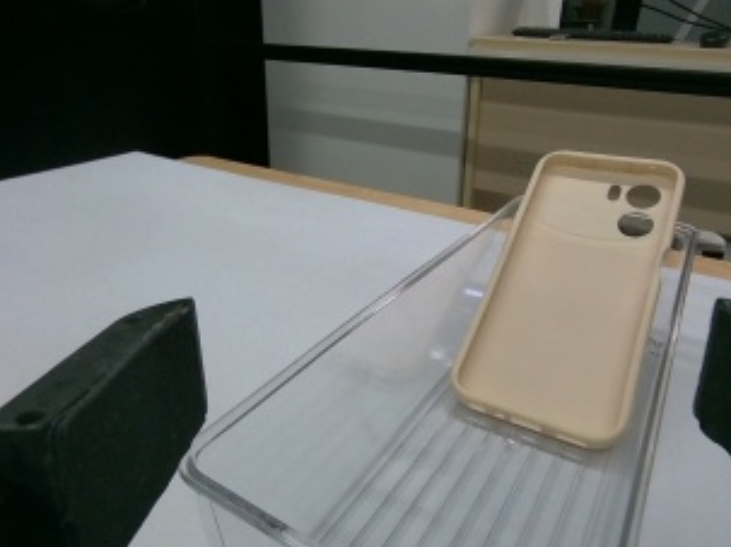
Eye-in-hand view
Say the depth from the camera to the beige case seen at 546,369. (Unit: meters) 0.243 m
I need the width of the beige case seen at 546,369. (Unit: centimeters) 7.7 cm
